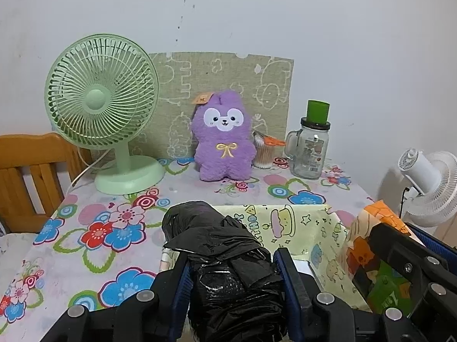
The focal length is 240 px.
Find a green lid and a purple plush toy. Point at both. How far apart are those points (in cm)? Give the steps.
Green lid: pixel (317, 113), depth ≈ 48.8 cm
Purple plush toy: pixel (221, 123), depth ≈ 50.9 cm
Difference in the image plane ≈ 21.7 cm
Depth difference = 50.9 − 48.8 = 2.1 cm
Distance = √(difference in the image plane² + depth difference²) = √(21.7² + 2.1²) = 21.8 cm
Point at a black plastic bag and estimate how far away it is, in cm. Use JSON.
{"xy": [235, 315], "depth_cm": 8.0}
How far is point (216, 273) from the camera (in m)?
0.09
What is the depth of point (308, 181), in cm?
54.9
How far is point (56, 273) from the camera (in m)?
0.26
